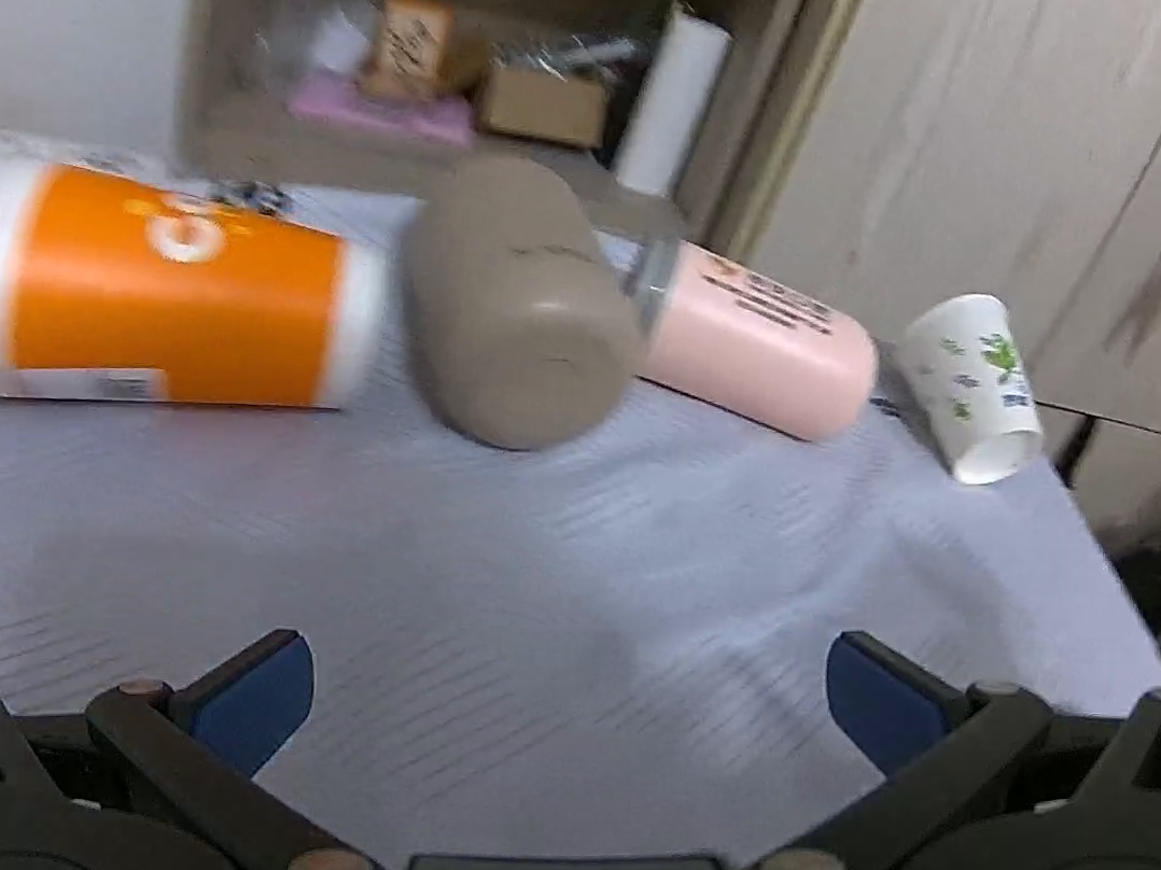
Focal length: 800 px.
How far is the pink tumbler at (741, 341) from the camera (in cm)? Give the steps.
Actual size ≈ 6.0 cm
Opposite edges: (714, 405), (769, 279)
Size in pixels = √((769 − 714)² + (405 − 279)²) = 137 px
Distance from the camera = focal length × actual size / size in pixels = 800 × 6.0 / 137 = 35.0 cm
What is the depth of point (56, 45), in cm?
82.2
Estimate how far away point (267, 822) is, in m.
0.066
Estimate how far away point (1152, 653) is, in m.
0.322
